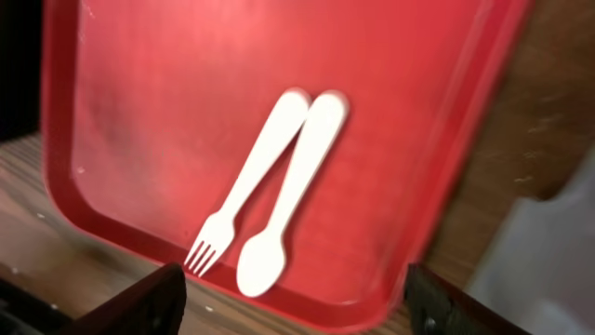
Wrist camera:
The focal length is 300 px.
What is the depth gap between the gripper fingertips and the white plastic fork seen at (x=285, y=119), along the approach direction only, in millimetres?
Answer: 128
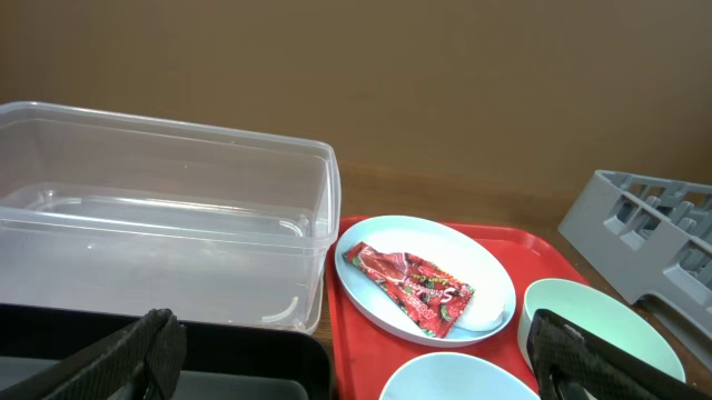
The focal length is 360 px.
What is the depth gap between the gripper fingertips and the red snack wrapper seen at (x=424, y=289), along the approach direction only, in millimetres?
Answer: 195
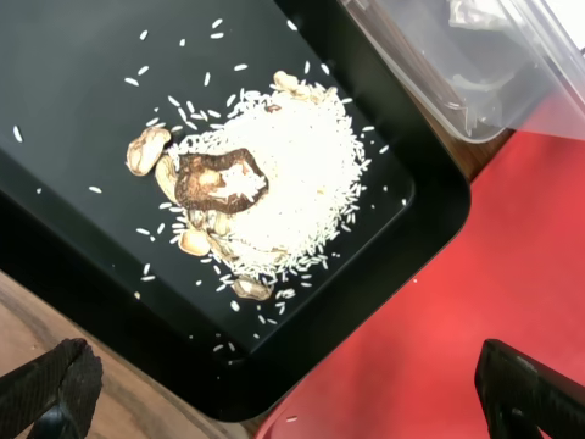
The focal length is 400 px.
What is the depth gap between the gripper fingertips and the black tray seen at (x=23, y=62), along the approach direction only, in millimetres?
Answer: 126
